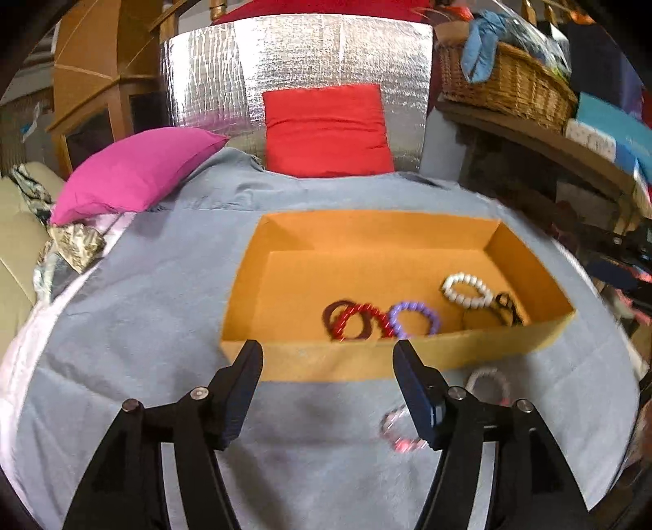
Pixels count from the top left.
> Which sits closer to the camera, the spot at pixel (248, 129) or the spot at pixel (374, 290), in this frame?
spot at pixel (374, 290)
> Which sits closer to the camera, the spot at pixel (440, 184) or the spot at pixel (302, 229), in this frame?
spot at pixel (302, 229)
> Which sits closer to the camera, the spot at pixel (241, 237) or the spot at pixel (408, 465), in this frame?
spot at pixel (408, 465)
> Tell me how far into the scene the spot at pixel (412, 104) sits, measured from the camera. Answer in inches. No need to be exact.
29
